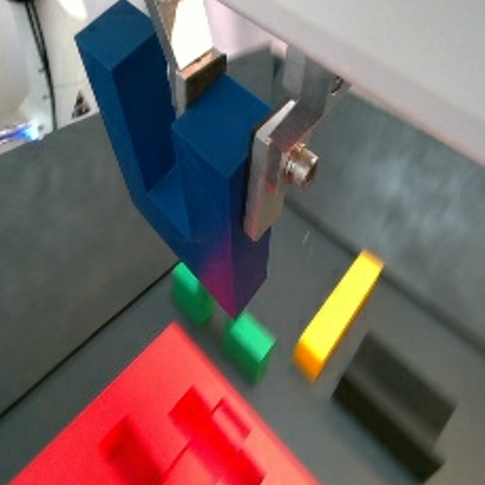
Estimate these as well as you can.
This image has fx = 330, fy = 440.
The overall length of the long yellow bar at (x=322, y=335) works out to 0.201 meters.
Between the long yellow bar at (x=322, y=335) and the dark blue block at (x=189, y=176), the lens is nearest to the dark blue block.
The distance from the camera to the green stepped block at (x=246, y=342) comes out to 0.424 meters.
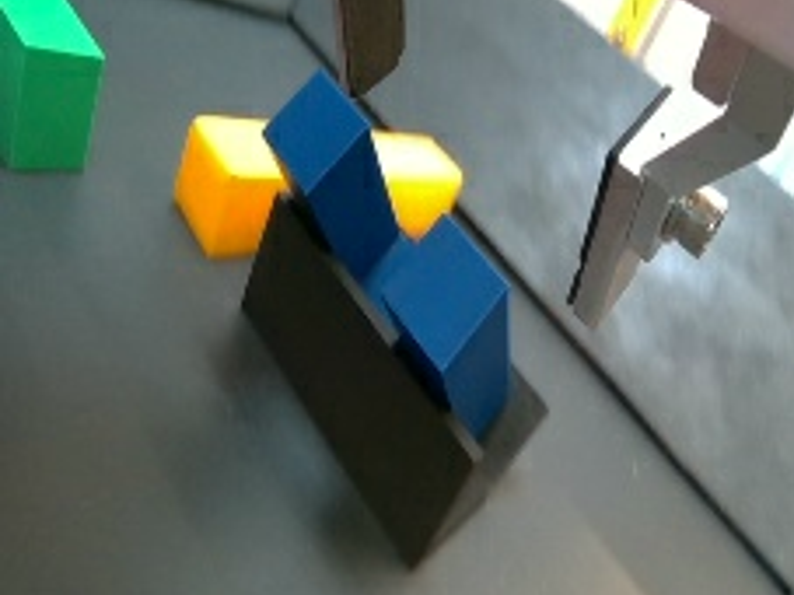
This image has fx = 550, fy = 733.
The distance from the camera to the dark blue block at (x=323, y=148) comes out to 0.198 meters.
